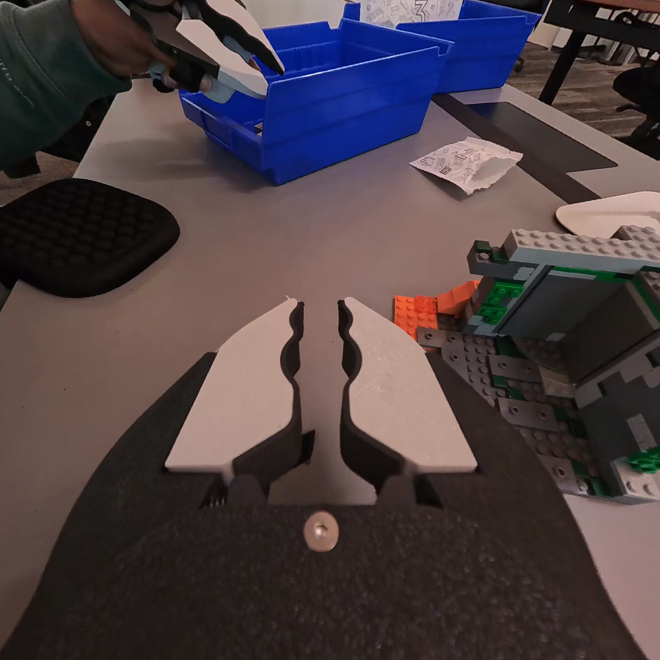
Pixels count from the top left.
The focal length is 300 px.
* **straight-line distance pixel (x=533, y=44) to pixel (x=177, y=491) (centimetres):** 612.1
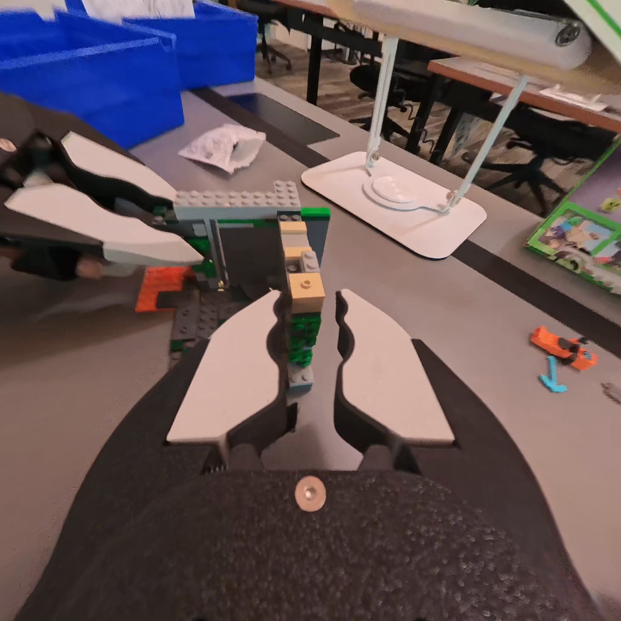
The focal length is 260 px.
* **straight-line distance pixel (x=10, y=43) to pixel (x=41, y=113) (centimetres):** 40.3
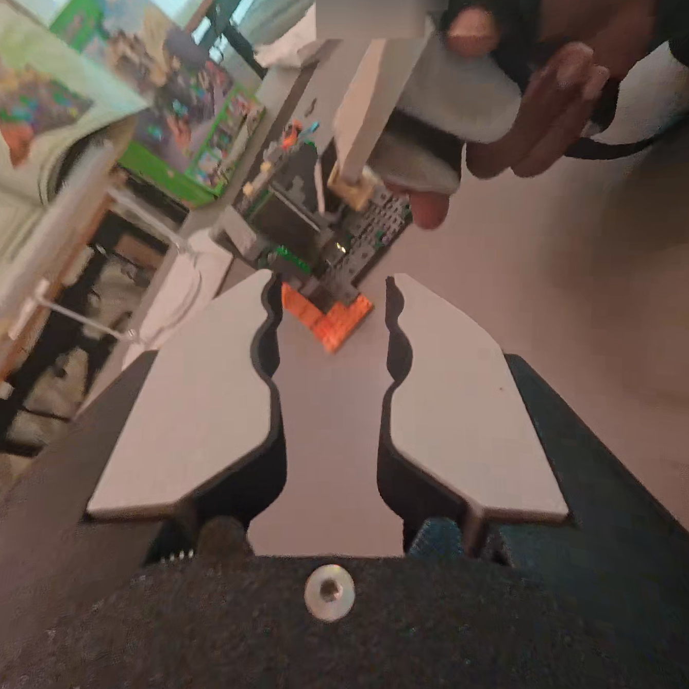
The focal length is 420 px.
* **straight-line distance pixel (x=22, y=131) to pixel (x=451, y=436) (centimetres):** 47.4
